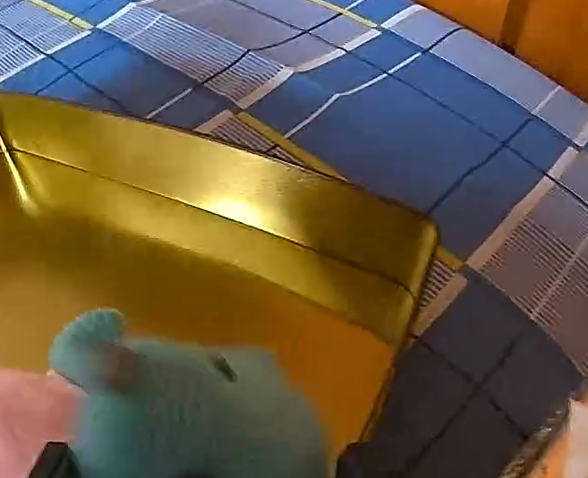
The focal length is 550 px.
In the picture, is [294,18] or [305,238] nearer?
[305,238]

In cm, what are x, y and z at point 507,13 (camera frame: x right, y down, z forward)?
(18.1, -18.9, 40.8)

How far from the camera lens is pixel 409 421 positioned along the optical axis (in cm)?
22.1

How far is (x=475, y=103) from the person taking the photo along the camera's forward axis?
1.172ft

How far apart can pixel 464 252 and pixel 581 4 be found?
0.244 metres

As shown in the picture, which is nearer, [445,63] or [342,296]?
[342,296]

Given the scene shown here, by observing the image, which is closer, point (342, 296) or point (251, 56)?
point (342, 296)

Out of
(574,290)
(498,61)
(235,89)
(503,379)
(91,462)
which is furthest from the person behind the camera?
(498,61)

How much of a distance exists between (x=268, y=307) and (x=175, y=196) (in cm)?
7.9

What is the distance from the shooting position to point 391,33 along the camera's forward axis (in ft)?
1.336

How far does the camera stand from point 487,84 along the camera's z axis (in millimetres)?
373

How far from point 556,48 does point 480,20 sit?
72 mm

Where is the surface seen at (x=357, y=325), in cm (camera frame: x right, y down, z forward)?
(3.0, 4.0, 25.4)

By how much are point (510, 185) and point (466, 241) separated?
5.8 centimetres

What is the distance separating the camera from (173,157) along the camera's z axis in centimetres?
26.7

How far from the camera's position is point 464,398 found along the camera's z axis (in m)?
0.228

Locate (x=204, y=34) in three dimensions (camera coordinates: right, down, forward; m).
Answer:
(-0.063, -0.158, 0.398)

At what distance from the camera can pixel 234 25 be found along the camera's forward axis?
1.331ft

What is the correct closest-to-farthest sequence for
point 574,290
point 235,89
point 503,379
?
point 503,379
point 574,290
point 235,89

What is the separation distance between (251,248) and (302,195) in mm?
43

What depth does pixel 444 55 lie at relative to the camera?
39.2 cm

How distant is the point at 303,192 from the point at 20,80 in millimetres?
262

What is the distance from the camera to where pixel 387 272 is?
0.255 metres
